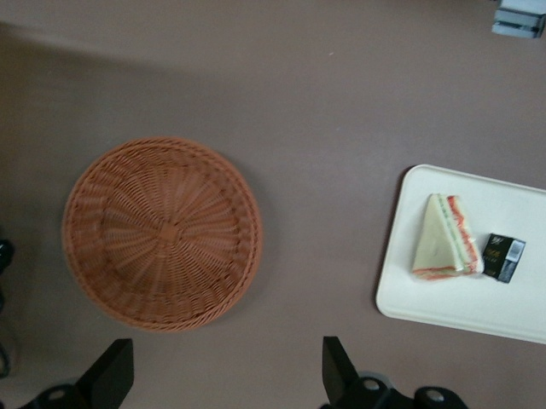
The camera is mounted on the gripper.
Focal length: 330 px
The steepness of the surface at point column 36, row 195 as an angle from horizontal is 0°.
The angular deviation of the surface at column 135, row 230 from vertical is 89°.
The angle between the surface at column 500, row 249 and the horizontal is 86°.
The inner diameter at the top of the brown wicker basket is 27 cm.
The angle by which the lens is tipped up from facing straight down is 5°.
